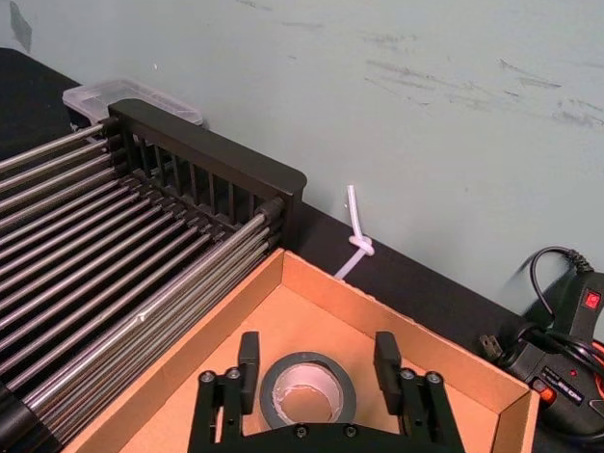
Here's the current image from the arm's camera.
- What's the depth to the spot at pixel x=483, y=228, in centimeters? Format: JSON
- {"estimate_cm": 31.3}
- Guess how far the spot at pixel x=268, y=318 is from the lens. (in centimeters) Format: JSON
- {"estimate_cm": 29.9}
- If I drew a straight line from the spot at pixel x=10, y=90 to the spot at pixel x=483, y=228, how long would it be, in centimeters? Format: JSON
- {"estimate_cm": 65.7}
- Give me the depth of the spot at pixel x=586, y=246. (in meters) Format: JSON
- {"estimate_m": 0.271}
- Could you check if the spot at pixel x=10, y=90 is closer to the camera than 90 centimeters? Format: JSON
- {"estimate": true}
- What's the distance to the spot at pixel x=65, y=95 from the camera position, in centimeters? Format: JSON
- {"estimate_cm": 44.9}
